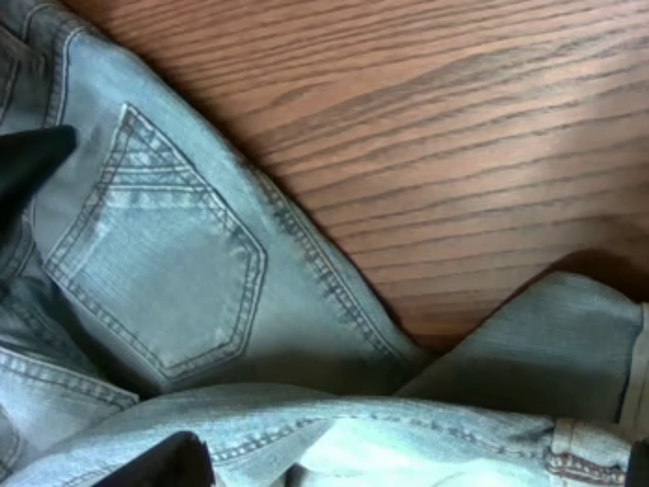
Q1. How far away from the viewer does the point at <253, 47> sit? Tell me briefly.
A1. Roughly 11.7 inches from the viewpoint.

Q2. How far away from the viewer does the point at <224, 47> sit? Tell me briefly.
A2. Roughly 12.0 inches from the viewpoint.

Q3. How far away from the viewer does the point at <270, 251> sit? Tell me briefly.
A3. Roughly 12.8 inches from the viewpoint.

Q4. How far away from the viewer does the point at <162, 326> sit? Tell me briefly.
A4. Roughly 14.8 inches from the viewpoint.

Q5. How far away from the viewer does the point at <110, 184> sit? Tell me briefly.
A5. Roughly 13.8 inches from the viewpoint.

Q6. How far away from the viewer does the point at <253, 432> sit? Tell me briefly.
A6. Roughly 10.1 inches from the viewpoint.

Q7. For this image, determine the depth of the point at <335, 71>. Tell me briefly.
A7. Roughly 11.0 inches from the viewpoint.

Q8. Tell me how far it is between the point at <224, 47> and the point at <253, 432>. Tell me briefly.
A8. About 7.2 inches, straight-line.

